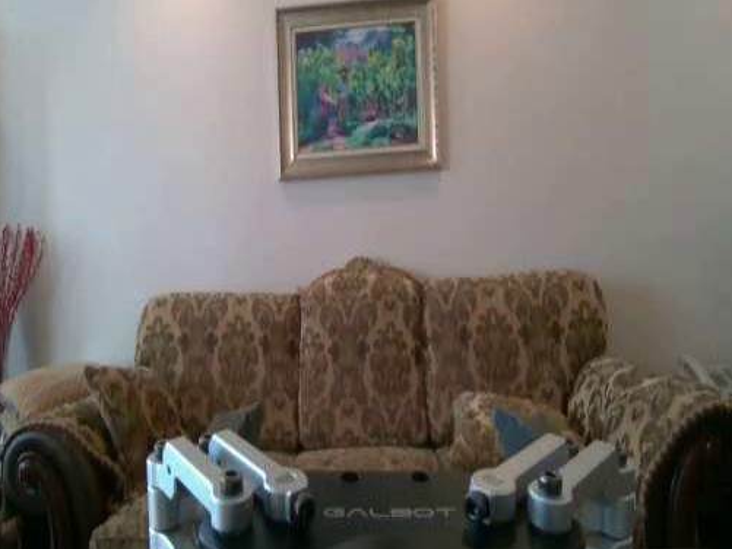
<question>I need to know if the framed landscape painting is closer than 4 metres to the camera. It may not be in the frame, in which case answer "absent".</question>
<answer>Yes</answer>
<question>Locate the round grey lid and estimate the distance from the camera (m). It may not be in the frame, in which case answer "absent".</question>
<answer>absent</answer>
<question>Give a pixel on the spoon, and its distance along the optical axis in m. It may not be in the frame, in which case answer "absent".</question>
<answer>absent</answer>
